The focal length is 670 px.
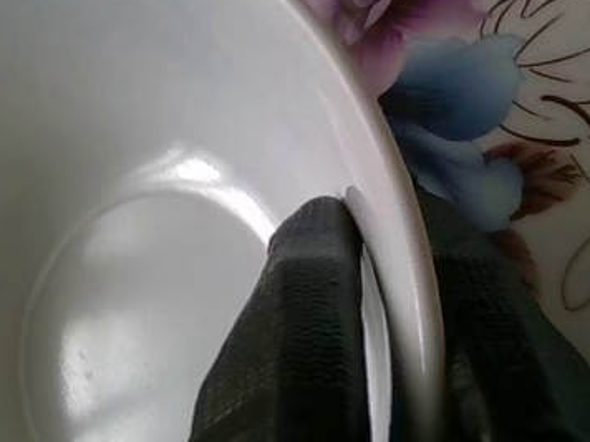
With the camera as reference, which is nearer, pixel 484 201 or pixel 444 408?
pixel 444 408

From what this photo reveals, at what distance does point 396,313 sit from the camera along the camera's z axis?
6.9 cm

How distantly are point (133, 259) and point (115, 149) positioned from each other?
0.022 m

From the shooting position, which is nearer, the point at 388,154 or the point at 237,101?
the point at 388,154

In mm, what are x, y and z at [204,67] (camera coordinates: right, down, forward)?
(-15, -26, 111)

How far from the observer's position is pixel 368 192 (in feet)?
0.249

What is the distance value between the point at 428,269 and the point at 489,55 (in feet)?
0.206

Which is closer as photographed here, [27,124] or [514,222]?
[514,222]

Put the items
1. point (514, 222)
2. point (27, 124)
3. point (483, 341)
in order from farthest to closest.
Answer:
point (27, 124)
point (514, 222)
point (483, 341)

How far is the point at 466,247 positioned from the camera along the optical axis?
0.073 metres

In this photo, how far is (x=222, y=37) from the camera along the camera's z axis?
10.0cm

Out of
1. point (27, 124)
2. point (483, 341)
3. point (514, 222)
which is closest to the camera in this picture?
point (483, 341)

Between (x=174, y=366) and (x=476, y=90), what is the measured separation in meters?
0.074

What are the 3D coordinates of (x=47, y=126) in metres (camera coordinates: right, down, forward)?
(-0.048, -0.019, 0.131)

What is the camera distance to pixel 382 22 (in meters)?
0.127

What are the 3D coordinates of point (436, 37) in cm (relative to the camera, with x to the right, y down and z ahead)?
(2.6, -3.4, 12.1)

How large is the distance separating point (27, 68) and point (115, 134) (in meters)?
0.020

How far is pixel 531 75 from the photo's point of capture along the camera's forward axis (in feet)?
0.366

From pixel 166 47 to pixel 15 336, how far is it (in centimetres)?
6.9

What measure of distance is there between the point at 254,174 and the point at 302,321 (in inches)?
2.22

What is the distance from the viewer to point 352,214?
0.084 m

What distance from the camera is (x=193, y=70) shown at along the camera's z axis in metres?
0.113

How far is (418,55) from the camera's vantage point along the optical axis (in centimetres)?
12.2
